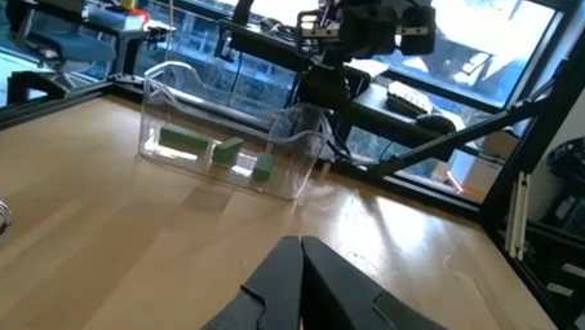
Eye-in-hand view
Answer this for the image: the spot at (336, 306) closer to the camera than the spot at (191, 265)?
yes

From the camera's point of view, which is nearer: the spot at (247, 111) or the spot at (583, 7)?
spot at (247, 111)

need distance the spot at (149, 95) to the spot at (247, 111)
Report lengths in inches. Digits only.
5.4

